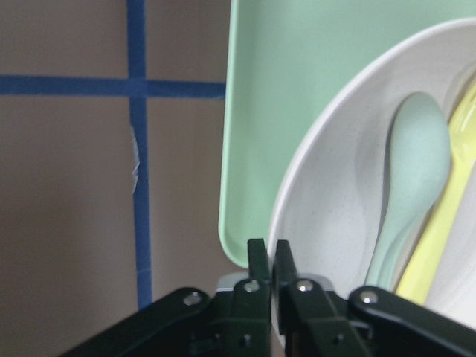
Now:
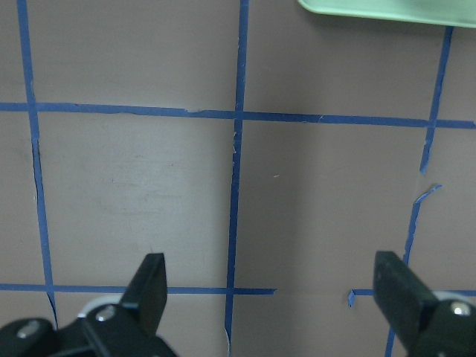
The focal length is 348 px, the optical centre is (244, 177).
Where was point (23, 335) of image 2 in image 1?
on the gripper
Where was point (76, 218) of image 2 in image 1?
out of view
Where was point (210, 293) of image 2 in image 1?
out of view
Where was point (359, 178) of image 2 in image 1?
out of view
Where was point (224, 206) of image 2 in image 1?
out of view
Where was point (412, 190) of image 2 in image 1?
out of view
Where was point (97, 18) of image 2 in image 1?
out of view
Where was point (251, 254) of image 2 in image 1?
out of view
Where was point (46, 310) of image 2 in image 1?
out of view
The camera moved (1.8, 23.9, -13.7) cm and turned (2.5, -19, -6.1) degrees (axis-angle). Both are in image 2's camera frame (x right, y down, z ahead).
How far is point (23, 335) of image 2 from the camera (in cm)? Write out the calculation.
Same point in image 1: it moves with the camera, so can't triangulate
Depth by eye ~ 8.9 cm
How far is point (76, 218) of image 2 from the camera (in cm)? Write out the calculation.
Same point in image 1: out of view, so can't triangulate
Depth by eye ~ 43.3 cm
